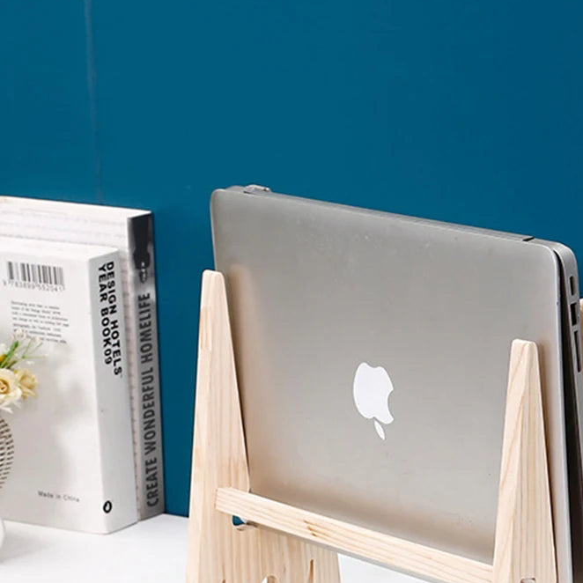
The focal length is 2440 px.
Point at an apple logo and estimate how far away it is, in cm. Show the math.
Location: (372, 394)
Endpoints: (365, 361), (383, 439)
Size in the image = √((383 - 365)² + (439 - 361)²) = 80 px
Physical size ≈ 5.1 cm
Distance = focal length · physical size / size in the image = 2440 · 5.1 / 80 = 155.6 cm
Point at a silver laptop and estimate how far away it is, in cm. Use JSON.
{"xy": [401, 368], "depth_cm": 151.7}
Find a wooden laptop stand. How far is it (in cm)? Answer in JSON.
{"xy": [519, 557], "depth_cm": 143.7}
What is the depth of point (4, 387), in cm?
180.4
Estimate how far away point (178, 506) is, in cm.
192.5
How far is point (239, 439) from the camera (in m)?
1.645
